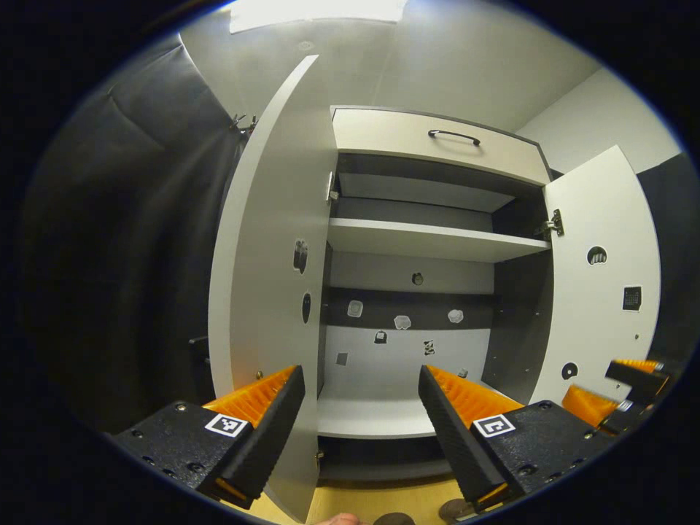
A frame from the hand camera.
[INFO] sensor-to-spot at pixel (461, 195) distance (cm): 50
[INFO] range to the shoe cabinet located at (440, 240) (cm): 40
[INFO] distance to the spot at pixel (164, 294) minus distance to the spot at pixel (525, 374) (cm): 11
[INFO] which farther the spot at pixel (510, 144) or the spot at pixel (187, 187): spot at pixel (187, 187)
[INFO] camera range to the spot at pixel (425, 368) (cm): 13
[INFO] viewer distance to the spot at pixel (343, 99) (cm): 133
